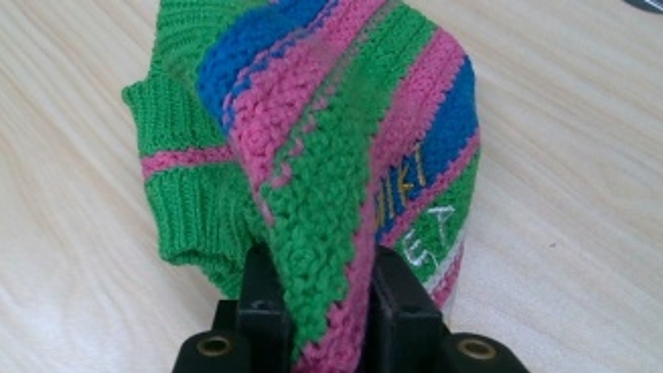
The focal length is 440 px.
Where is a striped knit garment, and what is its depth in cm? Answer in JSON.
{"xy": [301, 102], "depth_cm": 8.5}
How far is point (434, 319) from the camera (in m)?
0.073
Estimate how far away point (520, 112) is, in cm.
17.3
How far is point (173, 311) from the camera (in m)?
0.169
